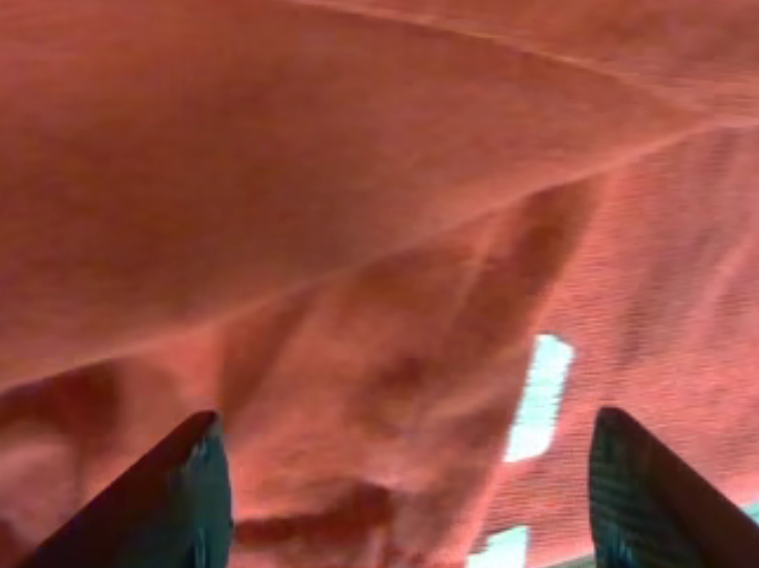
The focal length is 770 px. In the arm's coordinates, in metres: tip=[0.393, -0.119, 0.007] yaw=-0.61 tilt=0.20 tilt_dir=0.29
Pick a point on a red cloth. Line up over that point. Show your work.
Red cloth: at (232, 86)
Where the gripper would land: (394, 374)
Gap right in the picture ≈ -0.021 m
Gap up in the picture ≈ 0.043 m
Picture right, in the arm's axes = (cos(yaw), sin(yaw)) = (cos(-0.61), sin(-0.61)) = (0.820, -0.573)
Picture up, in the arm's axes = (-sin(yaw), cos(yaw)) = (0.573, 0.820)
Move = gap right × picture right + gap up × picture up = -0.021 × (0.820, -0.573) + 0.043 × (0.573, 0.820) = (0.007, 0.047) m
New position = tip + move = (0.393, -0.119) + (0.007, 0.047) = (0.400, -0.072) m
Length of the move = √(0.007² + 0.047²) = 0.048 m
Lined up already (within 0.02 m)? 0.048 ≥ 0.02, so no
